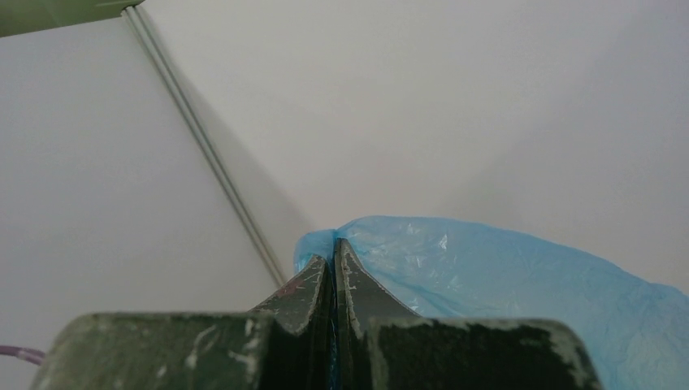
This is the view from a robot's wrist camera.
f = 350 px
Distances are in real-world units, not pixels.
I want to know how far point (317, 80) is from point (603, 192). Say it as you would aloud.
Fifty-six centimetres.

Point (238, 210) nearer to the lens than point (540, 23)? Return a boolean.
False

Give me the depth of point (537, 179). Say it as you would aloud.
Sixty-one centimetres.

